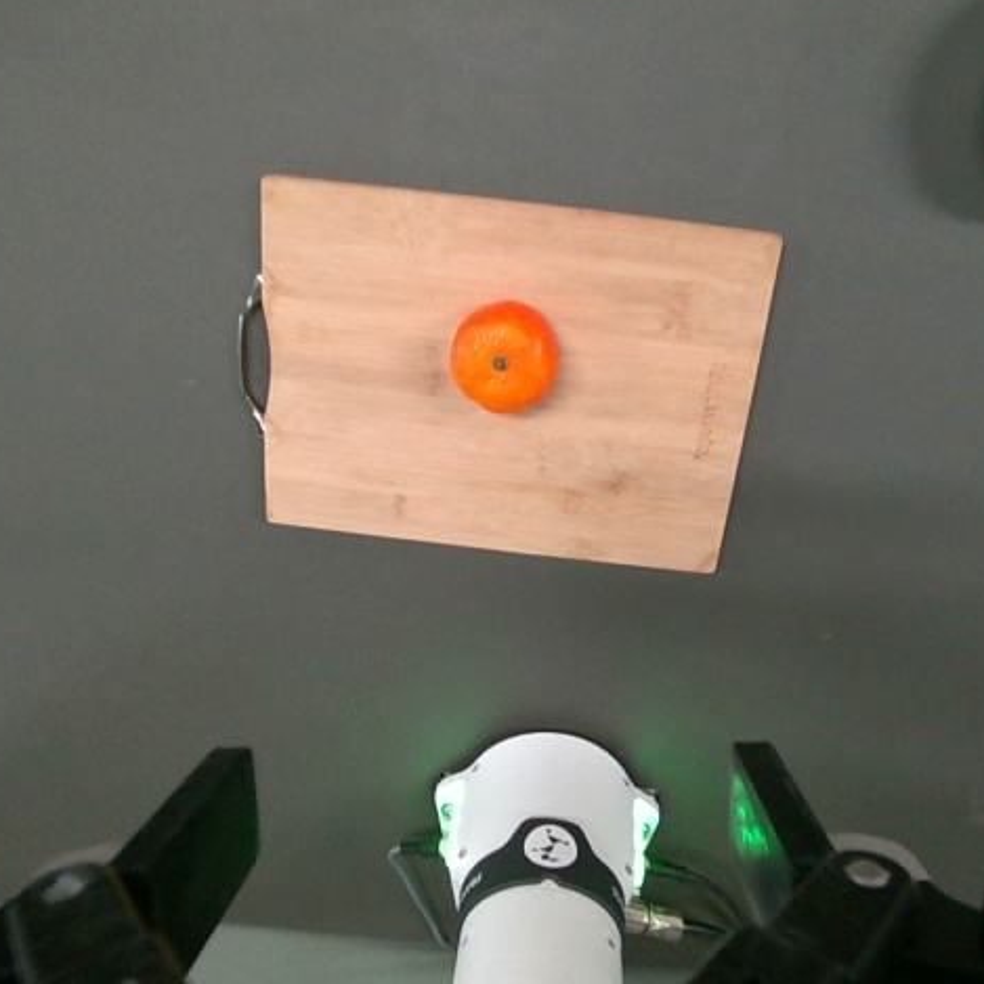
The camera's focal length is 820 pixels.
Prompt: When carrying the orange located at (506, 349) past obstacles, does the arm need more clearance than with the cutting board located at (613, 471)?
(A) yes (B) no
Response: B

Prompt: Scanned at equal distance, which of the orange located at (506, 349) or the cutting board located at (613, 471) would fill fewer pixels of a time-of-flight sensor's image?
(A) the cutting board (B) the orange
Response: B

